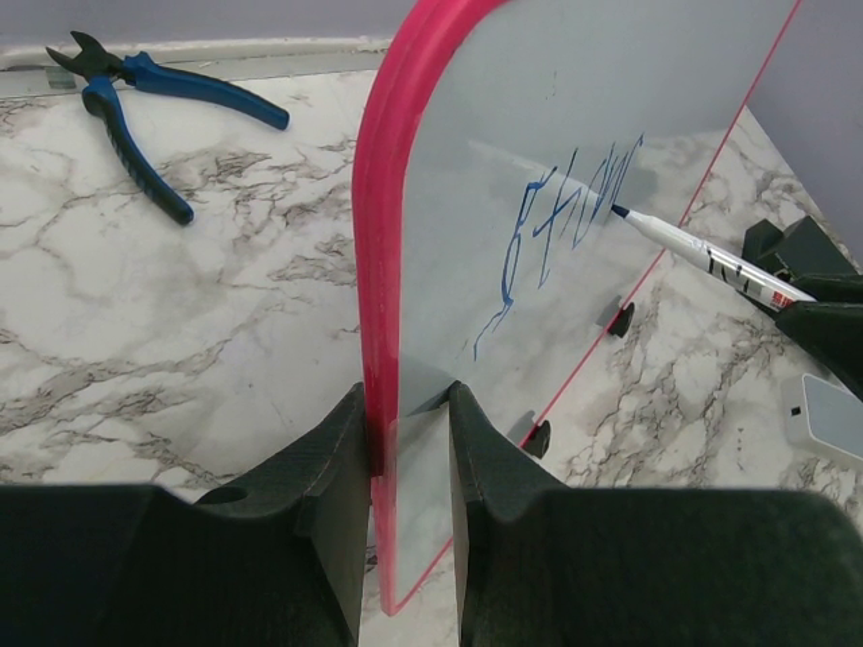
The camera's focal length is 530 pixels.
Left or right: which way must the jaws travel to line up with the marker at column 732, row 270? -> right
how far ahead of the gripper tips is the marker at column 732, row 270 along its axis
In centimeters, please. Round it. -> 6
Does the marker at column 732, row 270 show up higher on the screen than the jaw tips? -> yes
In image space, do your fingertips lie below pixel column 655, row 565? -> no
